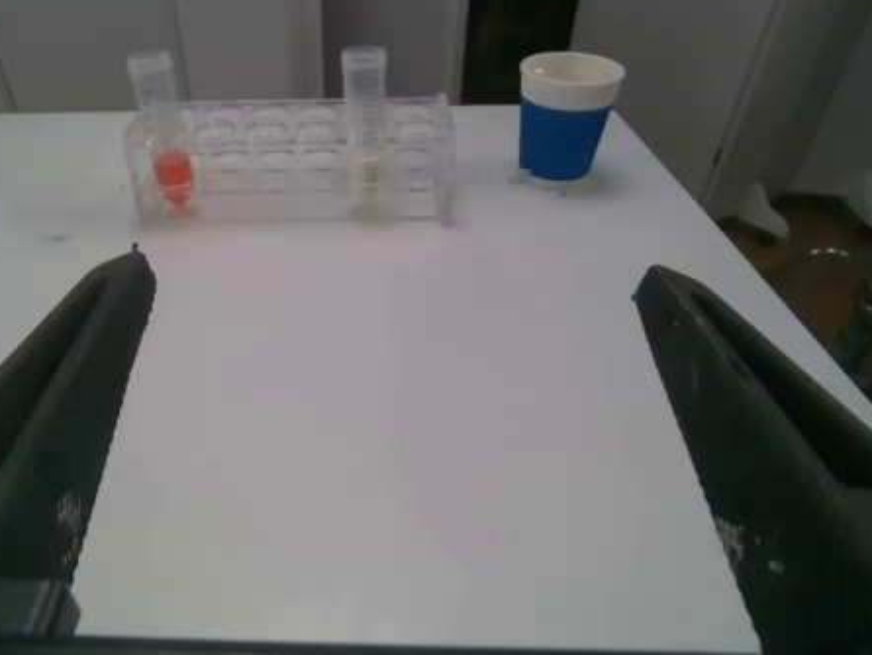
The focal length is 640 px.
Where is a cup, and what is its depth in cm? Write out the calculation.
Position in the image: (571, 79)
Edge pixels: (572, 51), (572, 179)
Span in the image = 179 - 51 = 128 px
Actual span: about 10.5 cm
Distance = focal length * actual span / span in the image = 640 * 10.5 / 128 = 52.5 cm
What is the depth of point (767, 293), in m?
0.41
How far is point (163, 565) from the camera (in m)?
0.27
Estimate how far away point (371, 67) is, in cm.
43.9
